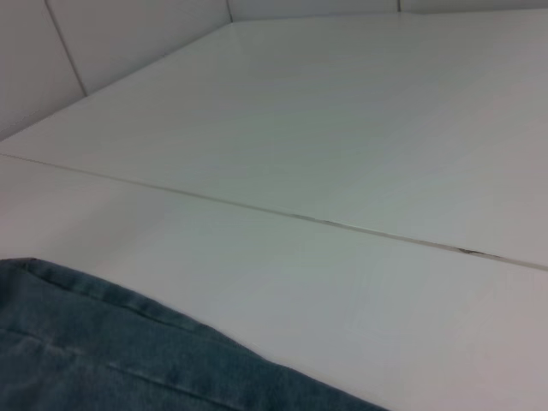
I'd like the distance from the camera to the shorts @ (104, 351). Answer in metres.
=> 0.331m
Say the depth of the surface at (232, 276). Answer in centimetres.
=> 37.7cm
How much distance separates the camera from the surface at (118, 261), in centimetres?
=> 42.7cm
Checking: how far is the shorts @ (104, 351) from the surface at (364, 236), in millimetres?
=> 195mm
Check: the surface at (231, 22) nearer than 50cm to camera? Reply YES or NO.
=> NO
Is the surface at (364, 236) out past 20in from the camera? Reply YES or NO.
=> NO
